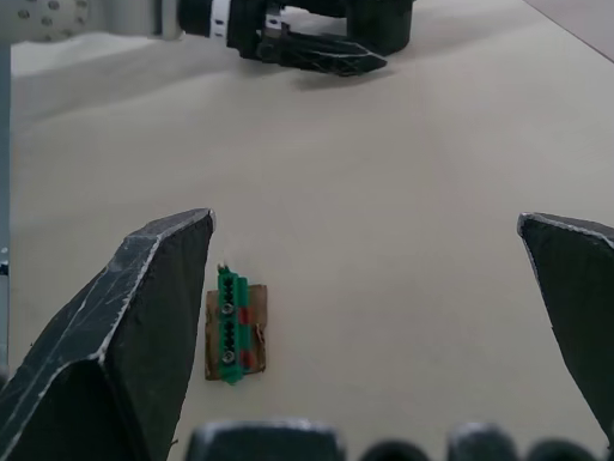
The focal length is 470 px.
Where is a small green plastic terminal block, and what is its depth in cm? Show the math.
Pixel: (236, 356)
Endpoints: (234, 272), (236, 382)
Size in pixels = sqrt((236 - 234)**2 + (382 - 272)**2) = 110 px
Actual size ~ 4.5 cm
Depth = focal length * actual size / size in pixels = 470 * 4.5 / 110 = 19.2 cm
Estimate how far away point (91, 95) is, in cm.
32.6
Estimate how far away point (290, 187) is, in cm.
26.3
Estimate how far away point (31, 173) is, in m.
0.277
